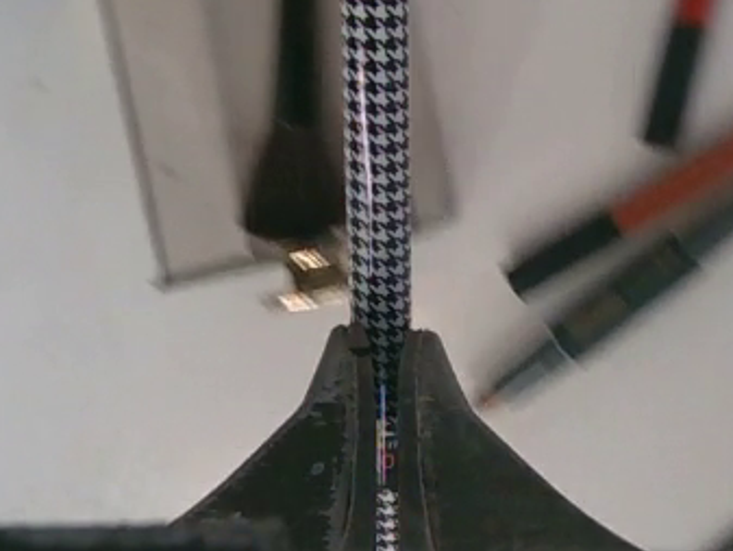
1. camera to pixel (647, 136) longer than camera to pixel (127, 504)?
no
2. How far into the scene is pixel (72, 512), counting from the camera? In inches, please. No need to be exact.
14 in or so.
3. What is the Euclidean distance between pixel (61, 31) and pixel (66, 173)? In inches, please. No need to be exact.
Around 2 in, point to point.
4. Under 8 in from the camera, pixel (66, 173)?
no
